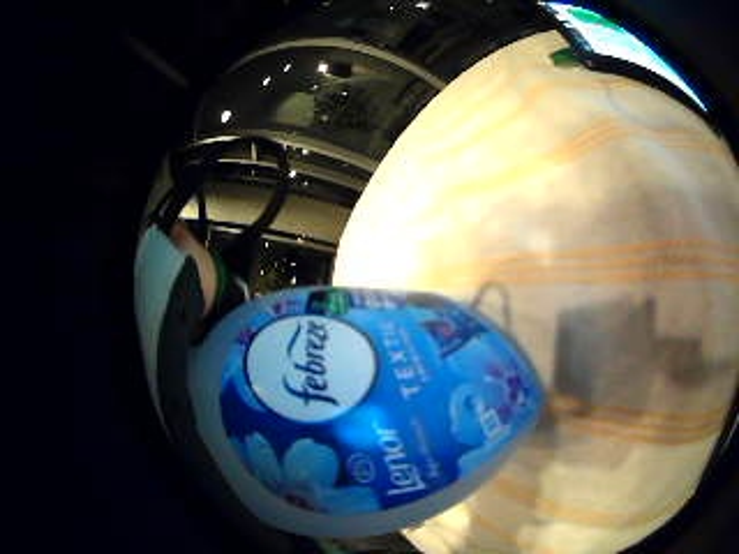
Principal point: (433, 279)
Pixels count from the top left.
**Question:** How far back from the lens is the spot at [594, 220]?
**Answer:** 0.062 m

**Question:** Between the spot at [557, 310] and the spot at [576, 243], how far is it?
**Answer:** 0.032 m

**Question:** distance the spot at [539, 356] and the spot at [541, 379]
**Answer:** 0.013 m

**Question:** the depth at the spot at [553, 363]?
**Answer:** 0.073 m

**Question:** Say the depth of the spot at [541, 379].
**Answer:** 0.077 m

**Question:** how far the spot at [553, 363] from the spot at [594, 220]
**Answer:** 0.070 m

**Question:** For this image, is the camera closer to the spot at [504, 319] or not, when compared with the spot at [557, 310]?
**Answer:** No

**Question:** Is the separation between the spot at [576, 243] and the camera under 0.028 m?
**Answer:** No

